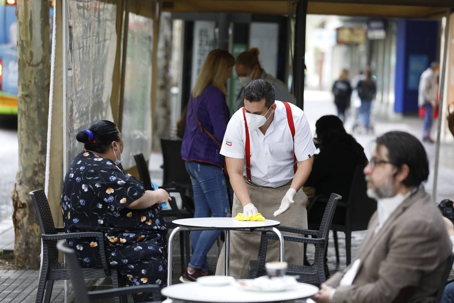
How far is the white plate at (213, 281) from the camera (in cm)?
551.2
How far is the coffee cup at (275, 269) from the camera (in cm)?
542.2
